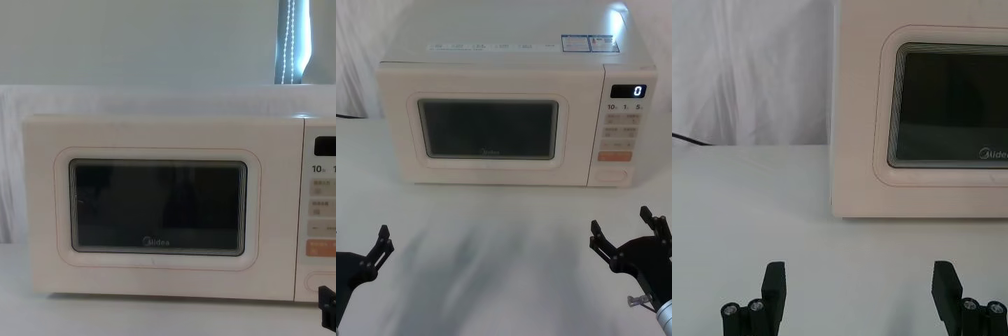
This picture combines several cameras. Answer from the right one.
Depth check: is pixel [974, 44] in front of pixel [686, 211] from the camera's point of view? Yep.
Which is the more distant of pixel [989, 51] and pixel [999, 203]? pixel [999, 203]
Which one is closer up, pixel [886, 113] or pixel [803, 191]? pixel [886, 113]
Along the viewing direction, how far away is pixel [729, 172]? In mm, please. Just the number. 537
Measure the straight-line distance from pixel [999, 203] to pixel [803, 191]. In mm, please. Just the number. 235
